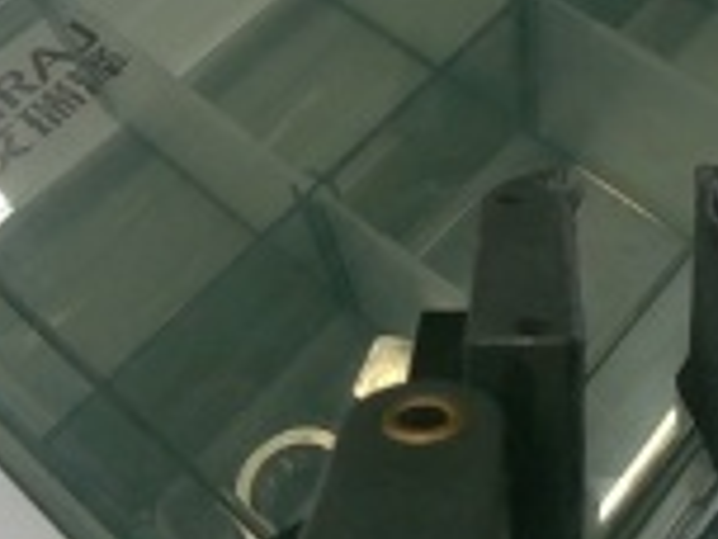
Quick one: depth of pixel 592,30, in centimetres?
Close to 15.3 cm.

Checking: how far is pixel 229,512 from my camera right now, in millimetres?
Around 168 mm.

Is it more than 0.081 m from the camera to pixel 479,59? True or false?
True.

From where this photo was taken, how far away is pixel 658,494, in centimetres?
About 12.3 cm.

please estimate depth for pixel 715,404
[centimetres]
Close to 8.9 cm.

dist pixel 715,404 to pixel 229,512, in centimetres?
9.7 cm

